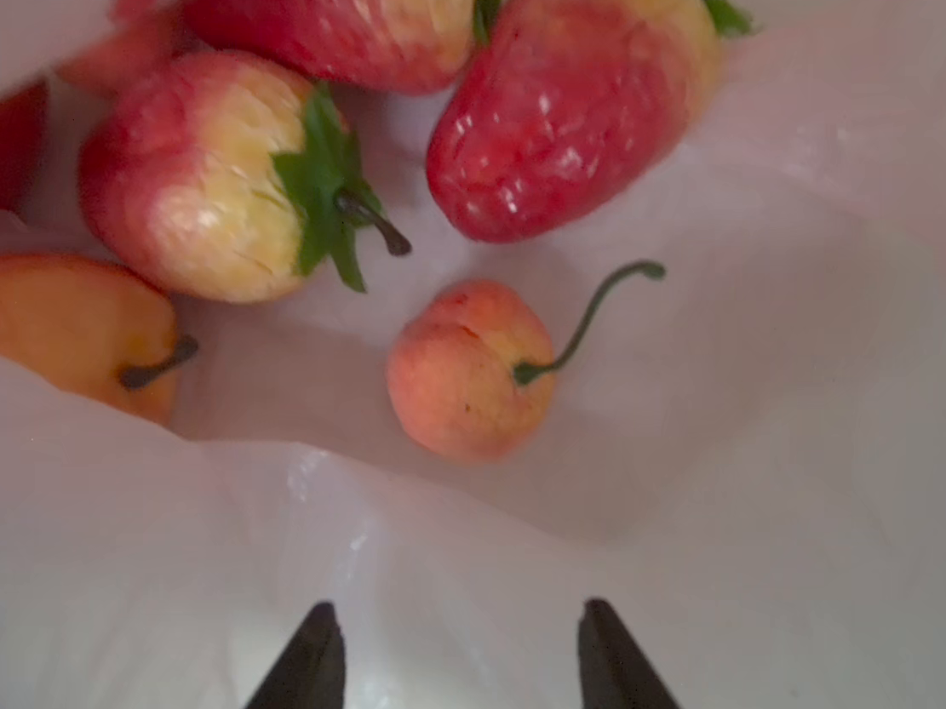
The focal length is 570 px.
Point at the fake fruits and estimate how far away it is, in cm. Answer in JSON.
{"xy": [235, 181], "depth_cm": 12.4}
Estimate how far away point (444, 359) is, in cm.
13.8
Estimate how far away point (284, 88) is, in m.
0.129
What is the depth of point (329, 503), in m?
0.155
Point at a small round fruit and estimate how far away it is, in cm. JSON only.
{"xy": [467, 377], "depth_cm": 13.7}
